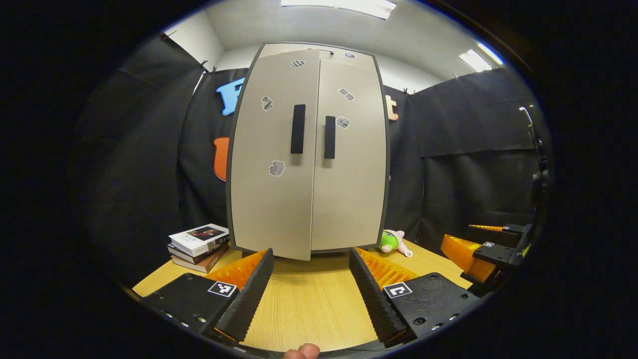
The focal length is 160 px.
> What's the depth to the spot at (285, 295)?
(A) 13 inches
(B) 20 inches
(A)
> Compute the depth of the spot at (449, 213) in camera coordinates.
(A) 62 inches
(B) 34 inches
(C) 19 inches
(B)
> Please give distance of the spot at (285, 295) from the spot at (393, 225).
(A) 35 inches
(B) 20 inches
(C) 62 inches
(A)
> Please identify which of the spot at (393, 225) and the spot at (208, 144) is nearest the camera.
(A) the spot at (393, 225)
(B) the spot at (208, 144)
(B)
> how far away is the spot at (264, 210) from the camera in this shot
(A) 74 inches
(B) 43 inches
(C) 15 inches
(D) 26 inches
(C)
